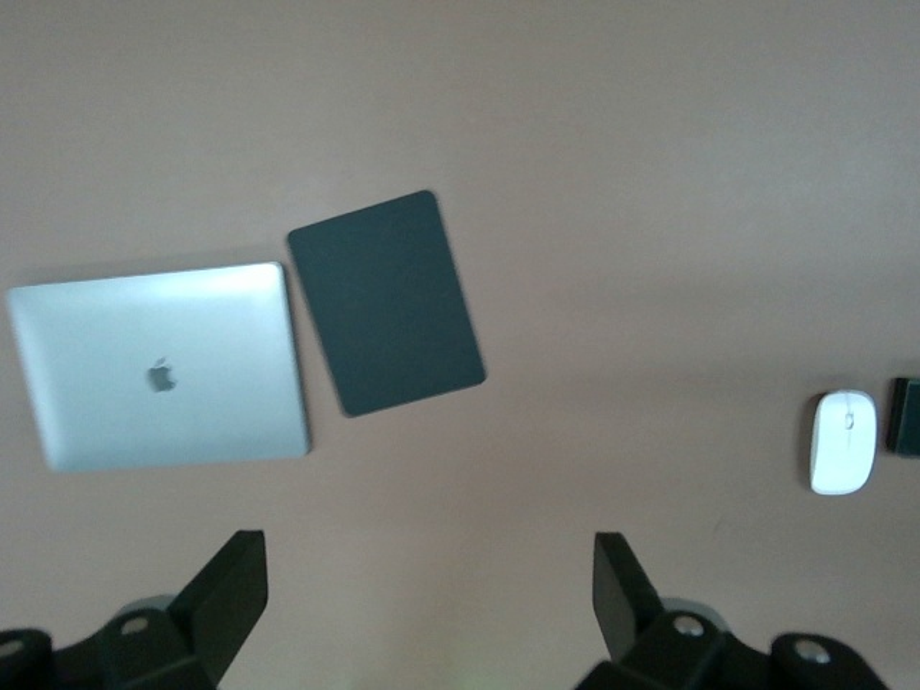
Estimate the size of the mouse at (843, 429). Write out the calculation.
Actual size ≈ 11.1 cm
Opposite edges: (843, 390), (843, 493)
Size in pixels = 493 − 390 = 103 px
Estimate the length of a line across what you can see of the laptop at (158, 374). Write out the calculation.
Actual size ≈ 21.1 cm
Opposite edges: (149, 275), (167, 464)
Size in pixels = √((167 − 149)² + (464 − 275)²) = 190 px
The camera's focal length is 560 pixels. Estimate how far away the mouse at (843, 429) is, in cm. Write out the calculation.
Depth = focal length × actual size ÷ size in pixels = 560 × 11.1 ÷ 103 = 60.3 cm
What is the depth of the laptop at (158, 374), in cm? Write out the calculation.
Depth = focal length × actual size ÷ size in pixels = 560 × 21.1 ÷ 190 = 62.2 cm
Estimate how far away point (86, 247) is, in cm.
58.9
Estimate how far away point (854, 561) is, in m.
0.616
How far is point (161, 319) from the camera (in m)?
0.591
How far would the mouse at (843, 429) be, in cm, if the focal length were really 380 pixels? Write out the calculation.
Depth = focal length × actual size ÷ size in pixels = 380 × 11.1 ÷ 103 = 41.0 cm
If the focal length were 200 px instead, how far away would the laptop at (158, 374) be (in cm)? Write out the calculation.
Depth = focal length × actual size ÷ size in pixels = 200 × 21.1 ÷ 190 = 22.2 cm
